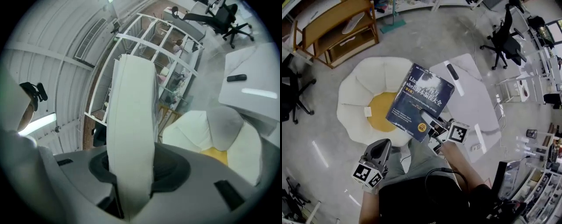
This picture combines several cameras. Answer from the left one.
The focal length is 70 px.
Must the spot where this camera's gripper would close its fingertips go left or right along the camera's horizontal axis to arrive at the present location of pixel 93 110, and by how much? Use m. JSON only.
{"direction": "left", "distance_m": 1.192}

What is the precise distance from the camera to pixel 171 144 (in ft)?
1.743

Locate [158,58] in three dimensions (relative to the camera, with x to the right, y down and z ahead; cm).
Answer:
(52.5, -157.0, 160.0)

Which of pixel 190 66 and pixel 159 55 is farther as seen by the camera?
pixel 159 55

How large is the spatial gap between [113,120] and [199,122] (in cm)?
52.9

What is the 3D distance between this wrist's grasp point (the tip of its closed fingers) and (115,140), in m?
0.056

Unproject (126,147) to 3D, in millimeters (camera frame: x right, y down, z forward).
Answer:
(-14, 37, 61)

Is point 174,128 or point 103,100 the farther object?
point 103,100

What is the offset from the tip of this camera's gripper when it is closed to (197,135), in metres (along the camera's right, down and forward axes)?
(0.429, 0.129, 0.280)

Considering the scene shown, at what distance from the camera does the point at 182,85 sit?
127.6 centimetres

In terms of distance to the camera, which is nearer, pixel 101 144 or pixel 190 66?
pixel 190 66

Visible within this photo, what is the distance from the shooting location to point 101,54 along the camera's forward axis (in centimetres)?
148.1

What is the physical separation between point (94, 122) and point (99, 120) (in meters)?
1.132

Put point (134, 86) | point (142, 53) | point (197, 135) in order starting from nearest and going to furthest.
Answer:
point (134, 86) → point (197, 135) → point (142, 53)

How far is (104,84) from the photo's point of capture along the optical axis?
147.9 cm

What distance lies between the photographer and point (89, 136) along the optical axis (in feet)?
7.840

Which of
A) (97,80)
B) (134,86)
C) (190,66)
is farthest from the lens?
(97,80)

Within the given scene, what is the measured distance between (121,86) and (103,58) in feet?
8.283

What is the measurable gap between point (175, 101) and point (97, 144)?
264.2 cm

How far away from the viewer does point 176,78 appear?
1.610m

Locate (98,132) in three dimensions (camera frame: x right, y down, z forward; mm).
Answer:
(-1249, 623, 1733)

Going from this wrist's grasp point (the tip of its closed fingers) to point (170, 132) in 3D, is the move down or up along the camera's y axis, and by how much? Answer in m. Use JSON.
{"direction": "down", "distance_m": 0.132}

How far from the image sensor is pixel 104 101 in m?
1.901

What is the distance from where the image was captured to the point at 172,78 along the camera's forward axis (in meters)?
1.687

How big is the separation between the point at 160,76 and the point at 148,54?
3.293 ft

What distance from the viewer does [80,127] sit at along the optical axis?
215.1 centimetres
